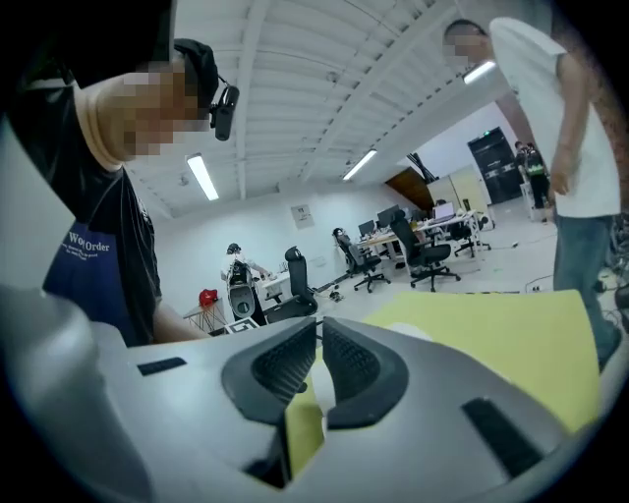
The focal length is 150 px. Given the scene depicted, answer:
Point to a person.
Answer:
(560, 148)

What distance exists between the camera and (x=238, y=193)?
326.6 centimetres

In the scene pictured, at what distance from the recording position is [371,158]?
12.391ft

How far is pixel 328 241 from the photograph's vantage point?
3872mm

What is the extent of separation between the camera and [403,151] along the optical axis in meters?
3.157

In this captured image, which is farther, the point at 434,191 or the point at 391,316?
the point at 434,191

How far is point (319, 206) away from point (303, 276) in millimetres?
2689

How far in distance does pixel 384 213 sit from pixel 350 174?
1315 mm

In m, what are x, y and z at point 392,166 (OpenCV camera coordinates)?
(2.410, -2.549, 3.973)

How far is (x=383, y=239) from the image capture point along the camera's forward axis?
8.714ft

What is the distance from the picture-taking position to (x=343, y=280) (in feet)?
12.388

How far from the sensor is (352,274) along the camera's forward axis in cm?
377.6

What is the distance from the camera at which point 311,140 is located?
2450 millimetres

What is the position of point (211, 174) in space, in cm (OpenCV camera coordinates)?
(-190.5, -137.1, 225.7)

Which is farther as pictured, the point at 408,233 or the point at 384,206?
the point at 384,206

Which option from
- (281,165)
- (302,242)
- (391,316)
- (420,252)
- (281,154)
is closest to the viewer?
(391,316)

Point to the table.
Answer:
(491, 325)

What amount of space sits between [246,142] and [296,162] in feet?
4.249

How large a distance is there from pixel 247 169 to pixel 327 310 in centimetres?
306.3
